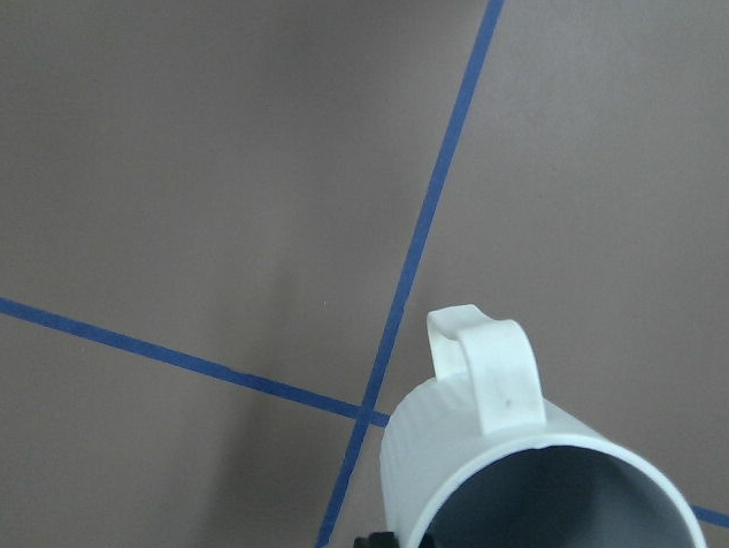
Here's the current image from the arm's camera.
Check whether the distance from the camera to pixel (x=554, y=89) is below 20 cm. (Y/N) N
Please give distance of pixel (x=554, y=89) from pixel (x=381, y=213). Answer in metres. about 0.150 m
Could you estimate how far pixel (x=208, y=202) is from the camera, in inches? about 14.3 in
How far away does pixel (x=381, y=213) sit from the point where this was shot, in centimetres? about 37.3 cm
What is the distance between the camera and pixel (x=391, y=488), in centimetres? about 16.6 cm
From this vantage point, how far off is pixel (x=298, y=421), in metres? about 0.378 m
